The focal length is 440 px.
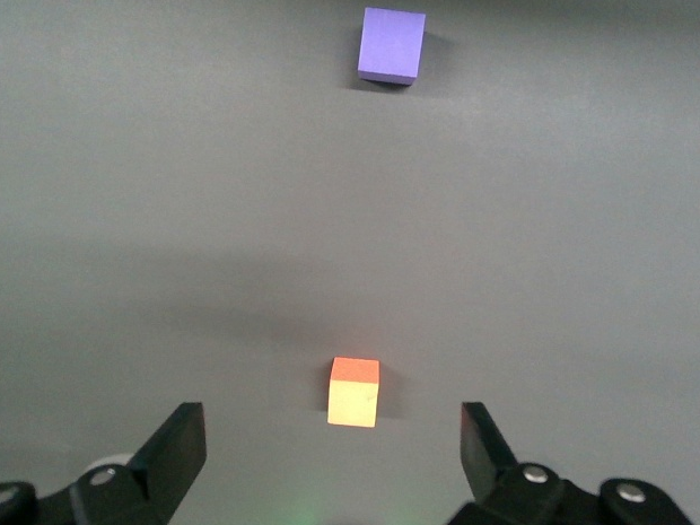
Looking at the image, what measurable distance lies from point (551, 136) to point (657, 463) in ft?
1.59

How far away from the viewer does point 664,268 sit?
21.16 inches

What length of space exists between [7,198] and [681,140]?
83.3cm

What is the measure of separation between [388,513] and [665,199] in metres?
0.57

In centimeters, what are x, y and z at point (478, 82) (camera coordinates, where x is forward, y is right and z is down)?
(49.8, 14.7, -20.6)

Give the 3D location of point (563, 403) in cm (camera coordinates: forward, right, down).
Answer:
(59.1, 29.3, 19.3)

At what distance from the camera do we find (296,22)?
0.49 meters

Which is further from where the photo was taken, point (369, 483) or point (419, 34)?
point (369, 483)

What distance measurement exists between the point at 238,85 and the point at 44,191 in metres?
0.29

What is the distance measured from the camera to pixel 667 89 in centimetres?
48.8

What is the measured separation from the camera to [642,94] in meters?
0.49

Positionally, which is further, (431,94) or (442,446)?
(442,446)

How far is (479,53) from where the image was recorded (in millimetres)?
490

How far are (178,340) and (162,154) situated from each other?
24.9 centimetres

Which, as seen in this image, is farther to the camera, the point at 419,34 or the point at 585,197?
the point at 585,197

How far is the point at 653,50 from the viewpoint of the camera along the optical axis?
479 mm

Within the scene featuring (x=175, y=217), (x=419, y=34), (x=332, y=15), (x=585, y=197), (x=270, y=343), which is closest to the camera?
(x=419, y=34)

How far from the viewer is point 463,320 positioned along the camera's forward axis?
57.0cm

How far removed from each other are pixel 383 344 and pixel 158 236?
326mm

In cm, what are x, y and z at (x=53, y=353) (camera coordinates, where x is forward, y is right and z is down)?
(61.7, -42.1, 13.0)

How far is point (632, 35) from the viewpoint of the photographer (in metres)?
0.48

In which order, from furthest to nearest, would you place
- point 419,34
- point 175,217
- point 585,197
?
point 175,217 > point 585,197 > point 419,34

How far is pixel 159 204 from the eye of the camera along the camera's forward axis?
1.820 feet
